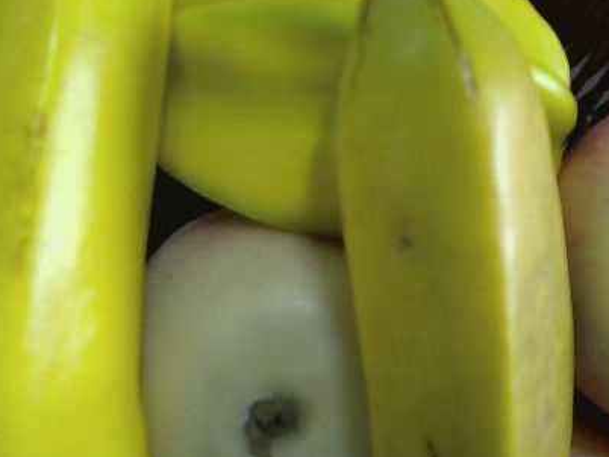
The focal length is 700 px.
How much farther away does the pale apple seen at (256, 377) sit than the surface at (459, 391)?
Relative to the surface at (459, 391), the pale apple seen at (256, 377) is further back by 0.029 metres.
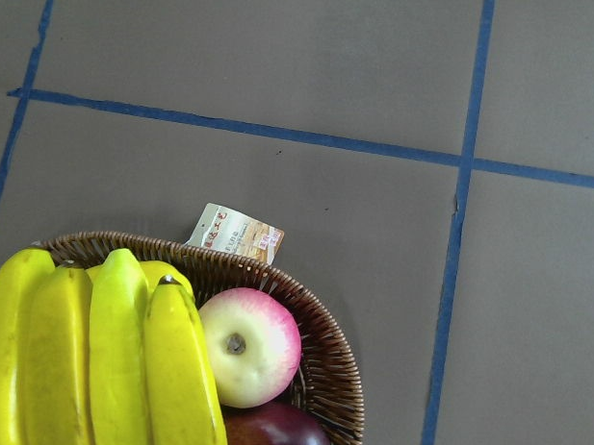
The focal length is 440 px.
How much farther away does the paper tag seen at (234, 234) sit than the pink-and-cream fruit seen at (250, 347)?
Relative to the pink-and-cream fruit seen at (250, 347), the paper tag seen at (234, 234) is further back by 0.082 metres.
